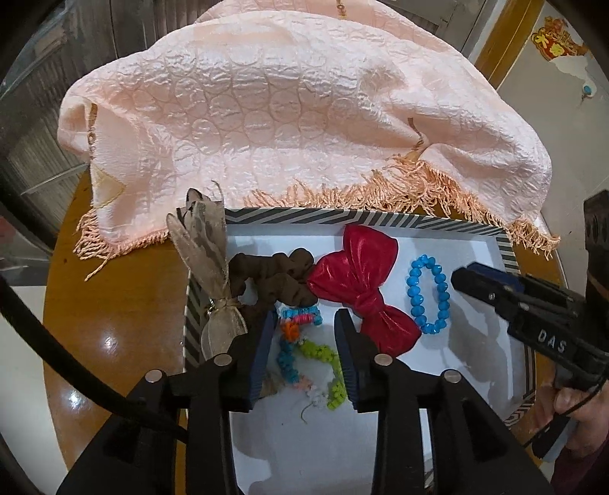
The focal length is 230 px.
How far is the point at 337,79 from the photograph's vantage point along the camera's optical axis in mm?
160

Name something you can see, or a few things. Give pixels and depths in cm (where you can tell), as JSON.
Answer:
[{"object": "beige ribbon bow", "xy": [212, 259], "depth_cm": 11.9}, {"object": "red bow", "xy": [365, 289], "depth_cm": 16.5}, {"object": "multicoloured bead bracelet", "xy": [304, 350]}, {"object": "round wooden table", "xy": [121, 305], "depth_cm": 14.9}, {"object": "pink fringed cloth", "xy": [296, 114], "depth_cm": 19.4}, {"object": "brown scrunchie", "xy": [270, 280], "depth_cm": 15.4}]

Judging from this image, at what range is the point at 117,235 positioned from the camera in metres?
0.158

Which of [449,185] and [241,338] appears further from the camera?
[449,185]

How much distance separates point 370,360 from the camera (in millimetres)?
80

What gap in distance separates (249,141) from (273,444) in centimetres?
26.9

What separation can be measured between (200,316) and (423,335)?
0.178 m

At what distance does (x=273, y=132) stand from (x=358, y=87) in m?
0.097

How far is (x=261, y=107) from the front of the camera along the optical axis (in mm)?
180

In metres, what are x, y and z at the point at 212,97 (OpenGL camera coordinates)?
(-0.080, 0.138, -0.158)

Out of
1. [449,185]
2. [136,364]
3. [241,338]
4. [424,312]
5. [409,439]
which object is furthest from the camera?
[449,185]

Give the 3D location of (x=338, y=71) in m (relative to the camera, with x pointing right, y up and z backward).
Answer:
(0.029, 0.161, -0.157)

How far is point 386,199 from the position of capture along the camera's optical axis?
0.227 m

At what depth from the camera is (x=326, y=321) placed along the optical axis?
17.1 cm

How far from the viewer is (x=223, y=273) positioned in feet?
0.405

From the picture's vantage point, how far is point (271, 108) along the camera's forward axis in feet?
0.596

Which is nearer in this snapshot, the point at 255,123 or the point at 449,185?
the point at 255,123

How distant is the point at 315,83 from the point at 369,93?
0.069 meters
